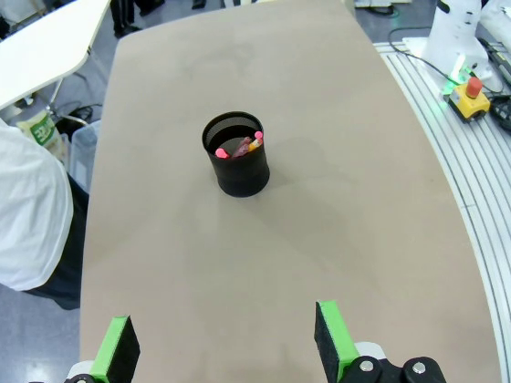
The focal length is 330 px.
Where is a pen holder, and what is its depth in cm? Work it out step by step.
Location: (242, 177)
Endpoints: (229, 112), (242, 196)
Span in pixels = sqrt((242 - 229)**2 + (196 - 112)**2) = 85 px
Real span ~ 12.4 cm
Depth = focal length * real span / span in pixels = 330 * 12.4 / 85 = 48.1 cm
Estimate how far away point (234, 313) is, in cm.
42.9
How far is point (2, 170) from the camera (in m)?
0.504
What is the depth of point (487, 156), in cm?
56.7
